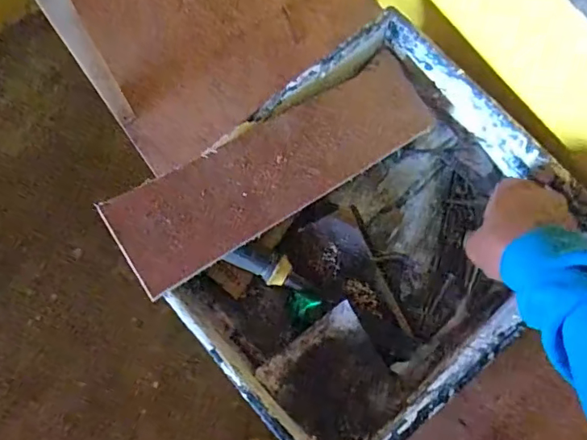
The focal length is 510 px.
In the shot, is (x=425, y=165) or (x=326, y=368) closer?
(x=326, y=368)

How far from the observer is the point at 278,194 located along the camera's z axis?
0.435m

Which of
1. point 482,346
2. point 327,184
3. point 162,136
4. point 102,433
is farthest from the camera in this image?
point 102,433

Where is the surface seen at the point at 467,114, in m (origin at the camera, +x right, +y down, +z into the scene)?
(0.164, -0.099, 0.485)

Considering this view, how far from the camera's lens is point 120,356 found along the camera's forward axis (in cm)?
117.7

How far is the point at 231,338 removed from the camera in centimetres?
43.8

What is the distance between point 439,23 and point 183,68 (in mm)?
259

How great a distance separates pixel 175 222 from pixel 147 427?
917 mm

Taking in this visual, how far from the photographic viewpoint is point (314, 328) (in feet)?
1.448

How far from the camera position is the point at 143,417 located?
3.811 feet

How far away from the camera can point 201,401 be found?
3.924ft

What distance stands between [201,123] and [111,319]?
0.809 m

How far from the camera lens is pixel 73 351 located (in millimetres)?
1130

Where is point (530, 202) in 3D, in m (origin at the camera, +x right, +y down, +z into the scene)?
(0.177, -0.013, 0.383)

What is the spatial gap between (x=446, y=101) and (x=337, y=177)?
13.4 cm

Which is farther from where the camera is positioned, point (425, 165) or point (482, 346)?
point (425, 165)

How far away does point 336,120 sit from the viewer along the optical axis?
0.462 meters

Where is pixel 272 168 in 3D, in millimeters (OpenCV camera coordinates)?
(-18, -44, 436)

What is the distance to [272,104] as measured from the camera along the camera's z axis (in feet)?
1.512

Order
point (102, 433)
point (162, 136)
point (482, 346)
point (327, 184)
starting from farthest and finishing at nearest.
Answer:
point (102, 433)
point (162, 136)
point (327, 184)
point (482, 346)

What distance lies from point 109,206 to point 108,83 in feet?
0.401

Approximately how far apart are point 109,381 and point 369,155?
948 millimetres

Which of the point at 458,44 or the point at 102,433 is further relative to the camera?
the point at 102,433
